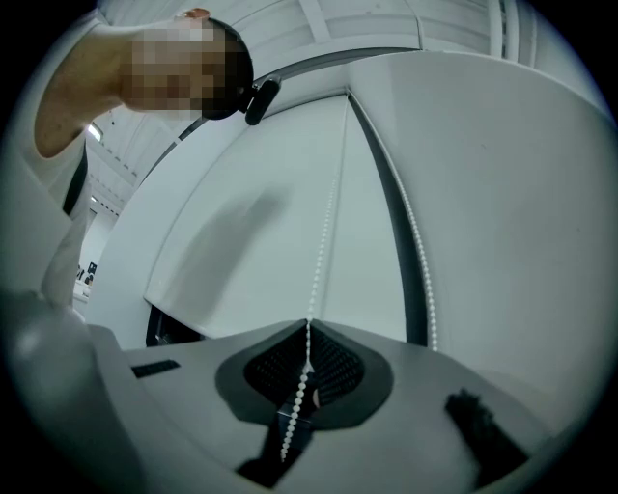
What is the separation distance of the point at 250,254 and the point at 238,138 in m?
0.901

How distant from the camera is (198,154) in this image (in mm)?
533

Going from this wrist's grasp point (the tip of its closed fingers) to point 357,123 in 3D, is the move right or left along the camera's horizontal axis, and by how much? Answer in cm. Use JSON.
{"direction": "right", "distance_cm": 17.3}

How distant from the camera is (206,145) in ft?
1.852

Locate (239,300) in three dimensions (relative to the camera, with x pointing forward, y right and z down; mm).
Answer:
(226, -120, 92)

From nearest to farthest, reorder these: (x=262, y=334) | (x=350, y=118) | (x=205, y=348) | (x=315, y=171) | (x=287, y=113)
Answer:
(x=205, y=348) < (x=262, y=334) < (x=315, y=171) < (x=350, y=118) < (x=287, y=113)

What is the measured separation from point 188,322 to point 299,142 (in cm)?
59.3

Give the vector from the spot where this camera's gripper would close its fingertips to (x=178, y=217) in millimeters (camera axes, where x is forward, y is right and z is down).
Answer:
(365, -537, -173)

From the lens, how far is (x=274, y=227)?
0.907ft

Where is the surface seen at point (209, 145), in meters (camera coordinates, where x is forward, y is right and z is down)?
(0.579, -0.531, -0.531)

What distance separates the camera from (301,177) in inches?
12.97

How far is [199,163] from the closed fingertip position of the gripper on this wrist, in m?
0.824

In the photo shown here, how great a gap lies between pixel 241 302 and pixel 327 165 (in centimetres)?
34.7

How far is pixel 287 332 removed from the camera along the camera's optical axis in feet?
0.270

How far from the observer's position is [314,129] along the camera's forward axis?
0.458 meters

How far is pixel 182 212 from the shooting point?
1.569ft

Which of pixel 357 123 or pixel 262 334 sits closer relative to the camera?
pixel 262 334

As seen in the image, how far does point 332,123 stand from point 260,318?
2.101ft

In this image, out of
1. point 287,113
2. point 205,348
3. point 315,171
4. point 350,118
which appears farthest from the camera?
point 287,113

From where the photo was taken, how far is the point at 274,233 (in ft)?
0.888

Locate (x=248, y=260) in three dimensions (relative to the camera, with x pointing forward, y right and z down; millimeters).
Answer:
(259, -116, 25)

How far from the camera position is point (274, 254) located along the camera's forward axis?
24.9 cm

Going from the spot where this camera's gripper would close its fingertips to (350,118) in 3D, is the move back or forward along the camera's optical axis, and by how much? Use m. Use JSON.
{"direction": "forward", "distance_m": 0.342}

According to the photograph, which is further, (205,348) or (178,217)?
(178,217)

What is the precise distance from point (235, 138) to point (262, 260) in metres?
0.947

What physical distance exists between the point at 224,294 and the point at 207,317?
6.2cm

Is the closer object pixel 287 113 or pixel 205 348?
pixel 205 348
